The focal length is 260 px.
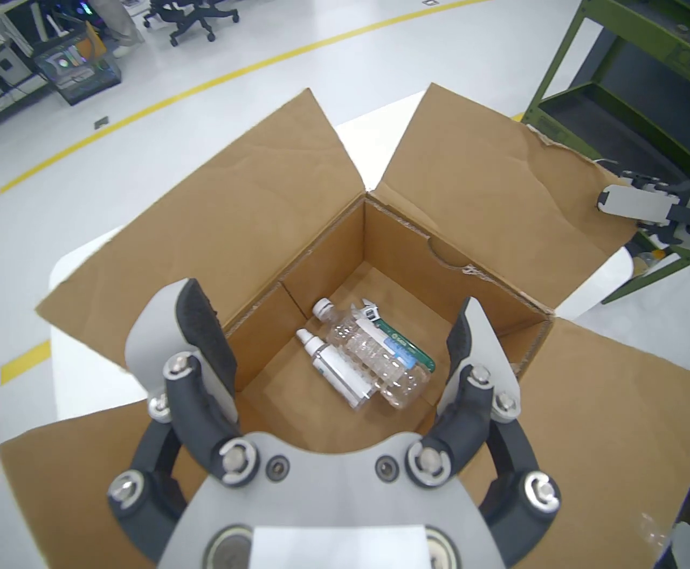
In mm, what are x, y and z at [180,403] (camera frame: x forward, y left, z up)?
(68, 43, -32)

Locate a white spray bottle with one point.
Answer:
[335,371]

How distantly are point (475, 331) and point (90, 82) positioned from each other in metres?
3.116

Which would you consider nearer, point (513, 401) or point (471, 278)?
point (513, 401)

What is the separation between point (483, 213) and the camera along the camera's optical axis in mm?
248

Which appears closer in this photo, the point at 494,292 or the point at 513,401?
the point at 513,401

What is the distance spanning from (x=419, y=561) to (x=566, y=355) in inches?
9.72

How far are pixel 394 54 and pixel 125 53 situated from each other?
237.0 centimetres

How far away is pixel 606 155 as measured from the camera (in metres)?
0.725

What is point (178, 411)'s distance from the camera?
0.220 feet

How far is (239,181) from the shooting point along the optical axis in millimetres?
238

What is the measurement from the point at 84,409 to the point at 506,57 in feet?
9.224

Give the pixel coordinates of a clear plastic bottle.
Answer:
(377, 359)

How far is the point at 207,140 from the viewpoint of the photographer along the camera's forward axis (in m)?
1.564

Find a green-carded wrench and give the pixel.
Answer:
[392, 331]

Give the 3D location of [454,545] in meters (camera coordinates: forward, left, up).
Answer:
(0.046, -0.023, -0.051)

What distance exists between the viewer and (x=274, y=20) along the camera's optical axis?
210.4 cm

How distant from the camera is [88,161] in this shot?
5.202ft

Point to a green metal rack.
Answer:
(608,63)

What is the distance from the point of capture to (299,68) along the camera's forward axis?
1.796 metres
